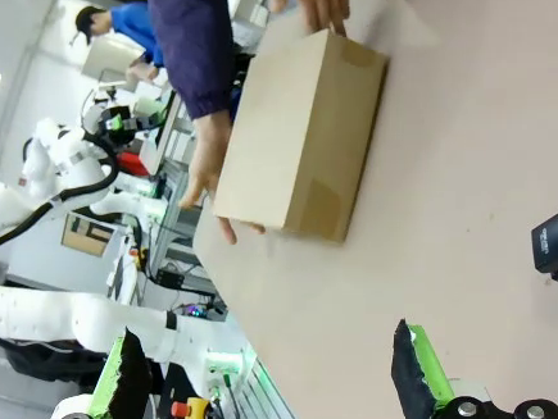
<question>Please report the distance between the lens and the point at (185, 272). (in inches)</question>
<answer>Its depth is about 101.6 in.</answer>
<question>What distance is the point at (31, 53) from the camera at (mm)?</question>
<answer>The camera is 5177 mm from the point at (31, 53).</answer>
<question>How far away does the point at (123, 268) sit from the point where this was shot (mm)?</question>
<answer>Its depth is about 2796 mm.</answer>
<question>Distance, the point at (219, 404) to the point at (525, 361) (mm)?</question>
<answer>They're about 837 mm apart.</answer>
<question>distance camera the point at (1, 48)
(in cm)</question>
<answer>I'd estimate 395.0 cm.</answer>
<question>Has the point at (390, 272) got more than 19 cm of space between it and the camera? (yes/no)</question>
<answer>yes</answer>
